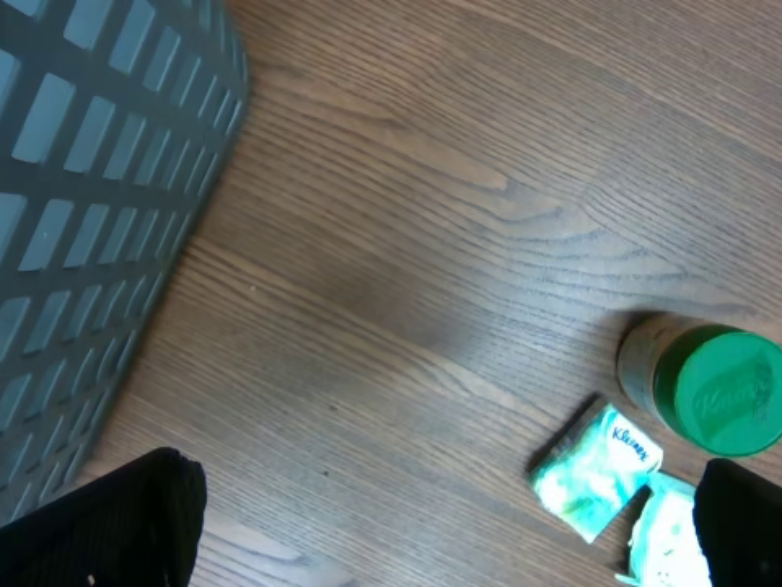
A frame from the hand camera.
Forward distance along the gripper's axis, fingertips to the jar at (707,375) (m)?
0.150 m
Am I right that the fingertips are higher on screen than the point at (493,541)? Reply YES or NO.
YES
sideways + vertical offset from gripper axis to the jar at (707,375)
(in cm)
13.3 cm right; 8.1 cm down
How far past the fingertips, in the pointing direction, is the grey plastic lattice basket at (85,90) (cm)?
10.2 cm
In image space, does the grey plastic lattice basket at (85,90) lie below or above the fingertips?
above
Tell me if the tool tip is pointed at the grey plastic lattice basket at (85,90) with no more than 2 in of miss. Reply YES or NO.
NO
